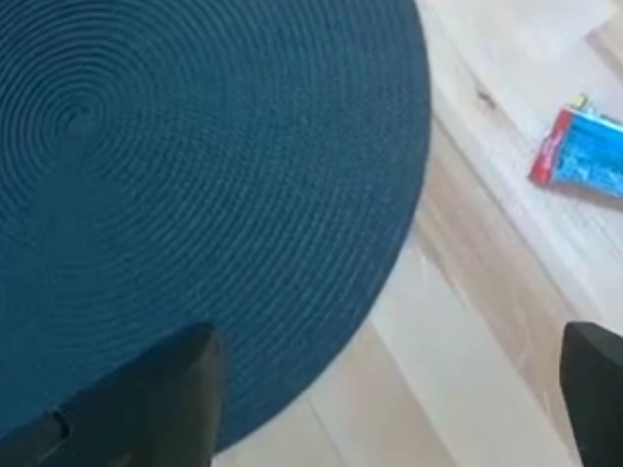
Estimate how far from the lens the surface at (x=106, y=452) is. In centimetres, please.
6.6 centimetres
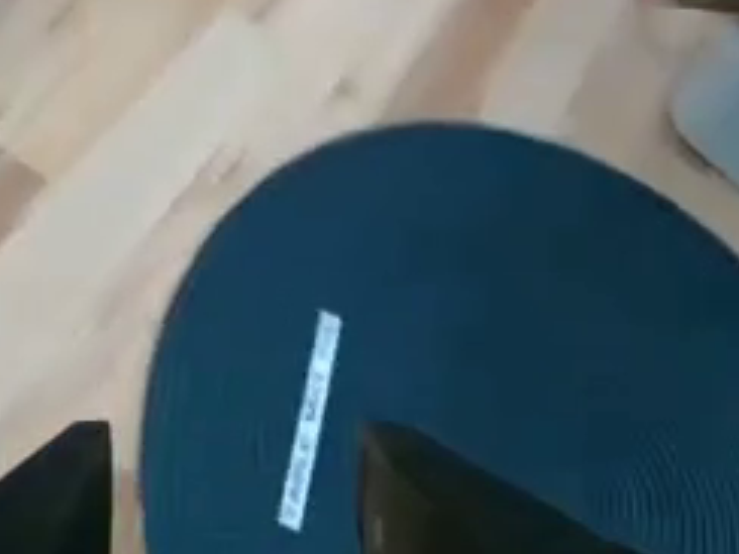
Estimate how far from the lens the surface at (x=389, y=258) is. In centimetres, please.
46.5 centimetres
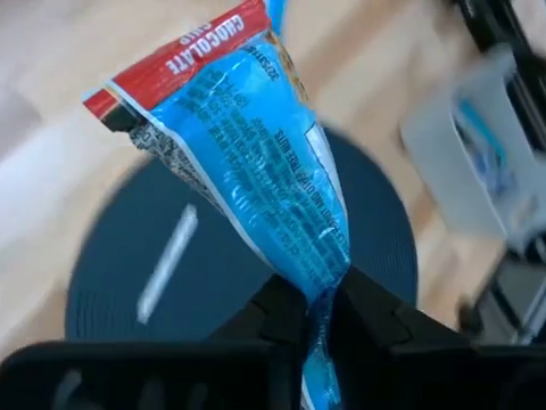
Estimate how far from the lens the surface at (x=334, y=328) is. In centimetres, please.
8.7 centimetres
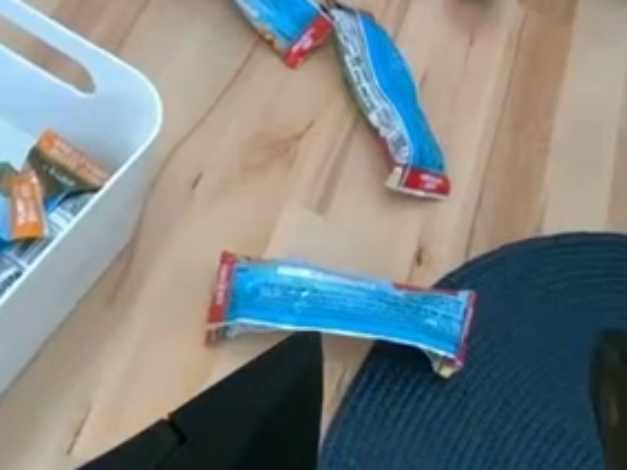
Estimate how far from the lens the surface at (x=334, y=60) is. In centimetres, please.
42.2 centimetres
